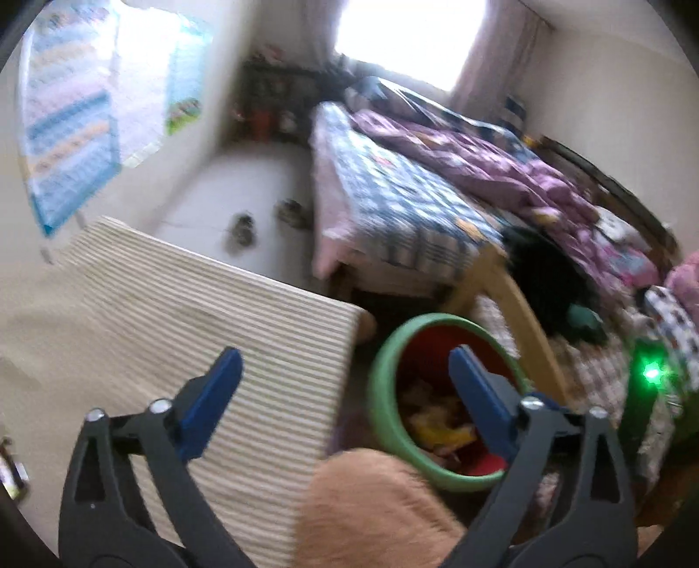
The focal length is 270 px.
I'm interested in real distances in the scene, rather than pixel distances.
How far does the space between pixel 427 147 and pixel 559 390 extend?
104.8 cm

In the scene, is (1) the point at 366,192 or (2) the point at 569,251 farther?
(2) the point at 569,251

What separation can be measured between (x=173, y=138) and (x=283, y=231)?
74.5 centimetres

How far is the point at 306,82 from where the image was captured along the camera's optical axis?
1.954 meters

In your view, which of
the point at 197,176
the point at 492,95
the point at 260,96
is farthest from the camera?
the point at 492,95

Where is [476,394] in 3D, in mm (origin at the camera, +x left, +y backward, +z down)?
(-49, -86, 45)

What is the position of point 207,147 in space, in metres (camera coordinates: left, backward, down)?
(0.922, -1.452, -0.836)

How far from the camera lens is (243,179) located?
1.497 metres

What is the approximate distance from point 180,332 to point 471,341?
41.4cm

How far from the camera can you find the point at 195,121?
1151mm

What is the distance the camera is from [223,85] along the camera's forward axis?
1359 mm

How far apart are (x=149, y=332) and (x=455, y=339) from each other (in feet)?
1.421

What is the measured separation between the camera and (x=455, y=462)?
0.331m

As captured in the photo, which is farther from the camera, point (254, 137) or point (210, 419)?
point (254, 137)

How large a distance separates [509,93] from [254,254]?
3.136 meters

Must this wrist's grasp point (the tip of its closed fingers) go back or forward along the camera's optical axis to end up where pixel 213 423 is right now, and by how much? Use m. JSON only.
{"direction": "back", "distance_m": 0.052}

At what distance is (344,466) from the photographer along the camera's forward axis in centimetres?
20.1

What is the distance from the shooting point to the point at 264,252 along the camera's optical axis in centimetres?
108.3

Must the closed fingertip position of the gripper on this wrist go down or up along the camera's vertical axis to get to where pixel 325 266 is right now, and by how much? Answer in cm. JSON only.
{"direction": "up", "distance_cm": 5.1}

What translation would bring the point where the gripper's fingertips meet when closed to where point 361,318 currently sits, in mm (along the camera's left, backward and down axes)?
(-21, -285, 33)

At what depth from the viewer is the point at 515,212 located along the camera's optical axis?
2.994ft

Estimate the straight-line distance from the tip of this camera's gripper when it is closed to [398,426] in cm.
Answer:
16.8

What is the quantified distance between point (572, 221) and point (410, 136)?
90.2 centimetres

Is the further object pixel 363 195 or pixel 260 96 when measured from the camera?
pixel 260 96

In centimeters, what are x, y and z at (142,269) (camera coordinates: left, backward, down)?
(31.3, -32.3, -0.8)

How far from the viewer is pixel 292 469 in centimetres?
20.8

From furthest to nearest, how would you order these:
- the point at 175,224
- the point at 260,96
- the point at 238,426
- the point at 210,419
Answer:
the point at 260,96 > the point at 175,224 > the point at 238,426 > the point at 210,419
